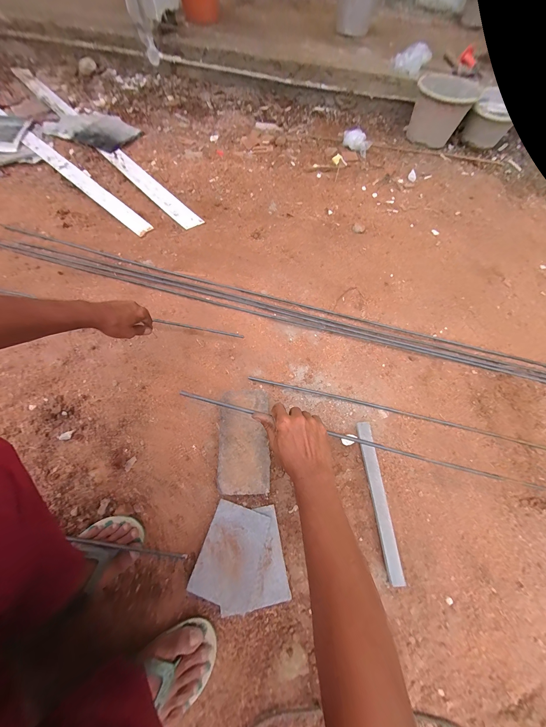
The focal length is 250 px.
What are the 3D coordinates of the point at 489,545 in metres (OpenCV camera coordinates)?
(0.430, 0.362, 0.501)

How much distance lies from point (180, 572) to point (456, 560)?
0.532 metres

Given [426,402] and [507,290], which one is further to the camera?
[507,290]

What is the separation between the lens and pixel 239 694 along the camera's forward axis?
1.345 ft

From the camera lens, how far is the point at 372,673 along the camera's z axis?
198 millimetres

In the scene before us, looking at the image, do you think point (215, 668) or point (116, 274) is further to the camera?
point (116, 274)

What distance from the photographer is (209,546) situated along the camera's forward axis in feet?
1.578

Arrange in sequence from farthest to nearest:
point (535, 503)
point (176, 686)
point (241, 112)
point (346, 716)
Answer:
1. point (241, 112)
2. point (535, 503)
3. point (176, 686)
4. point (346, 716)

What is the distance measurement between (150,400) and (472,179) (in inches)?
63.31

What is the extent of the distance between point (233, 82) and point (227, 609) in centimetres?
220.0

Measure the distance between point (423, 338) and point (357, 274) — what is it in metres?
0.296

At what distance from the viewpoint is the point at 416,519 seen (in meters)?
0.518

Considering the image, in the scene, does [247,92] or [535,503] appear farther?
[247,92]

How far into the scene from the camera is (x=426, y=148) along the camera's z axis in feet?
4.038

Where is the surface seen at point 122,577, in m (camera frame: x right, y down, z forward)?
(-0.280, 0.399, 0.470)

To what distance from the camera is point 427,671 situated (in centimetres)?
42.7

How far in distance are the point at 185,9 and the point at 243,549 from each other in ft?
8.633

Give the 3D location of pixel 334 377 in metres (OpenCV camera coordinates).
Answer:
(0.165, 0.037, 0.680)

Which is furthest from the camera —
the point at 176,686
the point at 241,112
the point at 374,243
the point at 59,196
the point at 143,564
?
the point at 241,112

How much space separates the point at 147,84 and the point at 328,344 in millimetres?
1777

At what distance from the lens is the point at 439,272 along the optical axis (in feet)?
2.778

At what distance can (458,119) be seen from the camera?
115.3 centimetres

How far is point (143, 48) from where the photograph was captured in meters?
1.358
